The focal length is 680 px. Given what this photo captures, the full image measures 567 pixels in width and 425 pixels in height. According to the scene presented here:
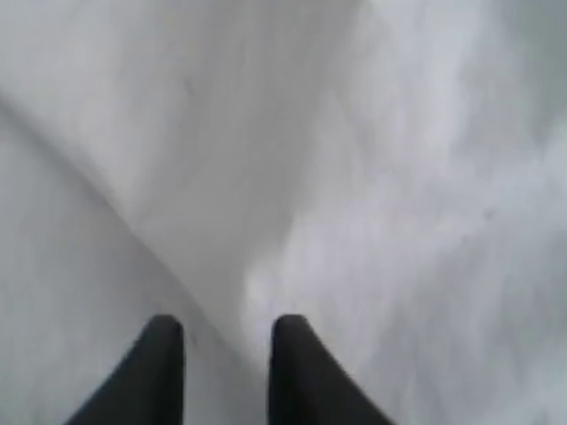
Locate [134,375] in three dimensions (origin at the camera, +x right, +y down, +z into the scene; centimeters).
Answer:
(-2.0, 2.2, 9.3)

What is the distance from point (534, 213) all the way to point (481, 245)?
1.8 centimetres

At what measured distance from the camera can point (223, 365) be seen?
0.784 feet

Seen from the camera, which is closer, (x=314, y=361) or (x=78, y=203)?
(x=314, y=361)

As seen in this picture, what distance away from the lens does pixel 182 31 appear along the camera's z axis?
0.243 meters

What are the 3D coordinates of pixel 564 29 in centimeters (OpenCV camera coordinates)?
(8.3, -5.4, 20.9)

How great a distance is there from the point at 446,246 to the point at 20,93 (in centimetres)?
16.3

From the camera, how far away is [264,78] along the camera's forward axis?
0.763 feet

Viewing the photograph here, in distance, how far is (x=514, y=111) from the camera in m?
0.214

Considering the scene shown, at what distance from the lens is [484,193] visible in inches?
8.52

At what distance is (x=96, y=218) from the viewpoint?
25.6cm

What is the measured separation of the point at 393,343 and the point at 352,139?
0.220 feet

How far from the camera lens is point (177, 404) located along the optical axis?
0.364 feet

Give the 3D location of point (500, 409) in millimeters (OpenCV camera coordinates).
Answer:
(65, 59, 217)

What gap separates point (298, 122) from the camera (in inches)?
9.00

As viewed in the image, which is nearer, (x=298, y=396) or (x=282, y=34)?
(x=298, y=396)

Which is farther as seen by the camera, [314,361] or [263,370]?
[263,370]

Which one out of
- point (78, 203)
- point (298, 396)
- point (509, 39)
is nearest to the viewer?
point (298, 396)

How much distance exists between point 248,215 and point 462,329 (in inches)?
3.03

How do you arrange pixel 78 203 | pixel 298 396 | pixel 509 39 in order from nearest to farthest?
pixel 298 396 → pixel 509 39 → pixel 78 203

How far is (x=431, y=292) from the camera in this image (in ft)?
0.728
